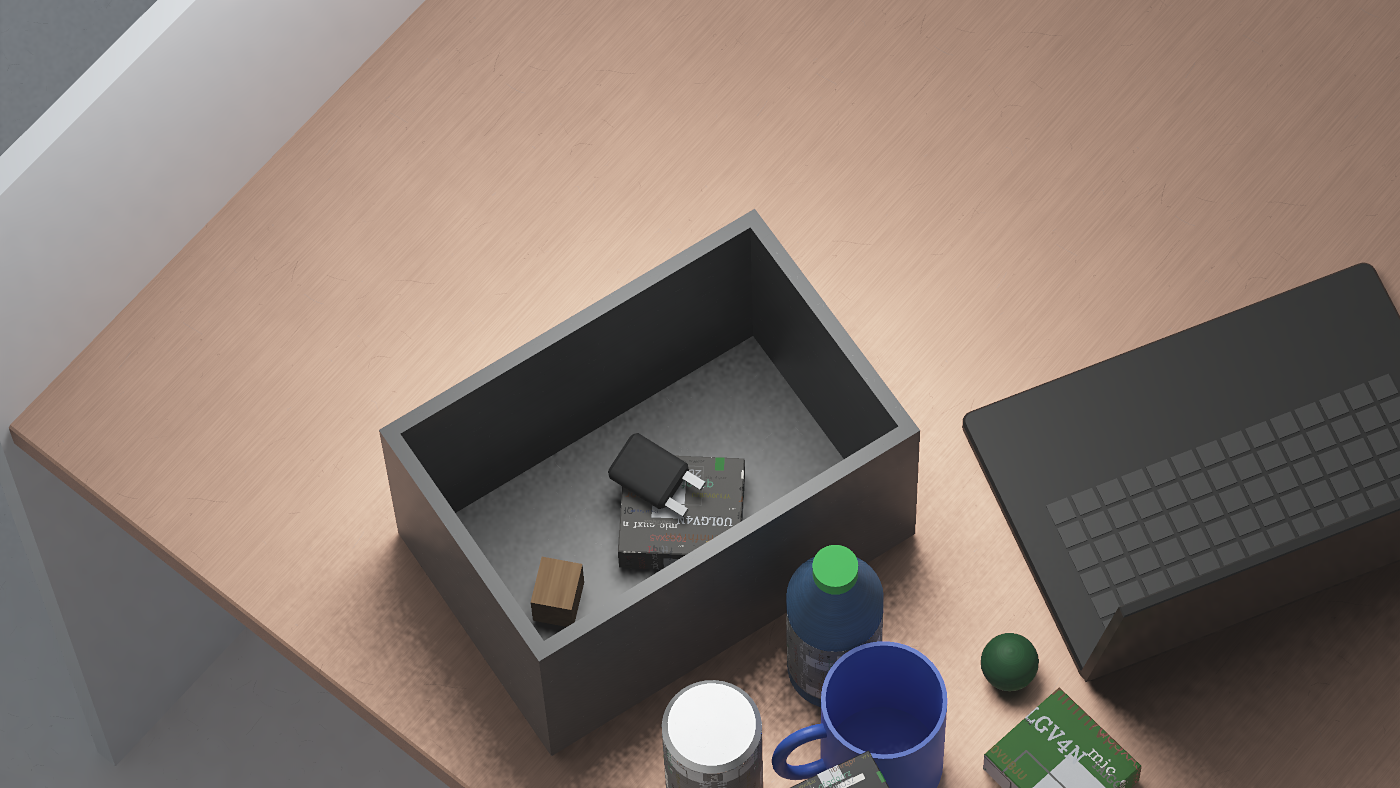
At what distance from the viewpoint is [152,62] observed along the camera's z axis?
328.3 cm

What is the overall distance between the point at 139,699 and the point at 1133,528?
97.5cm

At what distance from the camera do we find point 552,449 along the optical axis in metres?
3.419

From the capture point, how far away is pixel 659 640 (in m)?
3.276

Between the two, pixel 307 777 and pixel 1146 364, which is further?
pixel 307 777

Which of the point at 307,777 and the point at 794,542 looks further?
the point at 307,777

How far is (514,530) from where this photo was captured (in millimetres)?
3402

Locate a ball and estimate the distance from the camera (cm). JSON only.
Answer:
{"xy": [1009, 662], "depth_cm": 331.4}

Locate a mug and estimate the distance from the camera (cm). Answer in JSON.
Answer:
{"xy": [877, 717], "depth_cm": 333.5}

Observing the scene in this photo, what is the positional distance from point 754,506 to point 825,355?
0.146 metres

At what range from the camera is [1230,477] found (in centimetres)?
339.8

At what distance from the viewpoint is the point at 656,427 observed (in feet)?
11.267

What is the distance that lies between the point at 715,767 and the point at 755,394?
34.8 cm

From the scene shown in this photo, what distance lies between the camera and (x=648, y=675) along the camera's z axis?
331.6cm

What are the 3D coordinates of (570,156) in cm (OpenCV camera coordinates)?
(-9.4, -17.2, 353.2)

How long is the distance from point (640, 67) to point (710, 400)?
0.276 m

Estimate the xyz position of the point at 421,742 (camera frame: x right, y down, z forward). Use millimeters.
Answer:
(-190, 238, 3339)

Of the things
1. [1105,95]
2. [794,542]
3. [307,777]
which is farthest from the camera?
[307,777]

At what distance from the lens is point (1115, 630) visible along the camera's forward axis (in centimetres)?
318.8
